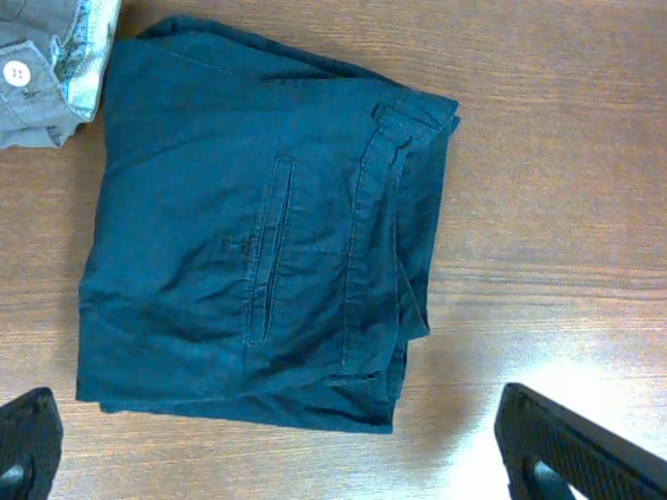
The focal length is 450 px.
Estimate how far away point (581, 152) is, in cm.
40.7
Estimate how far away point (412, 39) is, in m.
0.382
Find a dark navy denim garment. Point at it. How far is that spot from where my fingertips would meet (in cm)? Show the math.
Where the fingertips would meet: pixel (277, 410), depth ≈ 9.5 cm
Dark navy denim garment: pixel (254, 285), depth ≈ 32.6 cm
Forward = object depth - fingertip depth = 32.6 - 9.5 = 23.1 cm
Right of the fingertips ≈ -1.9 cm
Down from the fingertips ≈ -0.9 cm
Distance = √(forward² + right² + down²) = √(23.1² + (-1.9)² + (-0.9)²) = 23.2 cm
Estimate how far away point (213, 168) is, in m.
0.310
